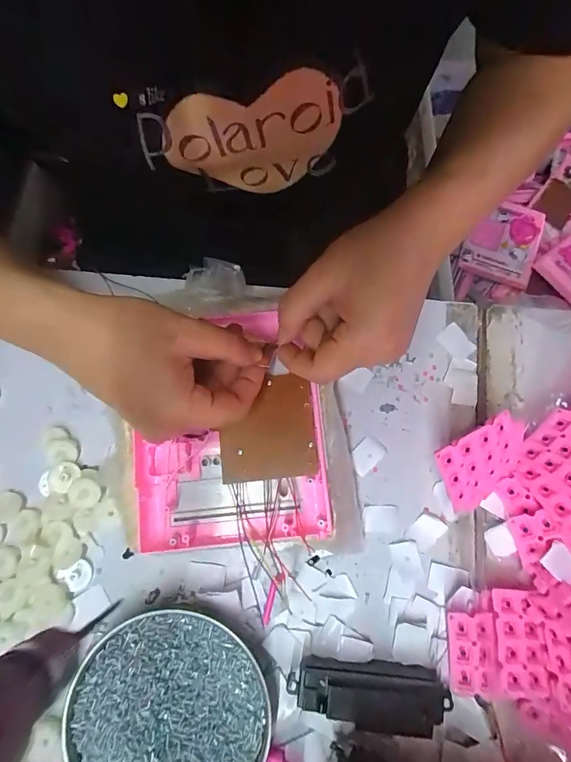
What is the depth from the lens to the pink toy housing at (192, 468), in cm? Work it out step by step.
Edges: (234, 314), (234, 545)
Actual size across the view ≈ 16.9 cm
Size in pixels = 545 − 314 = 231 px
Focal length ≈ 400 px
Depth = focal length × actual size ÷ size in pixels = 400 × 16.9 ÷ 231 = 29.3 cm
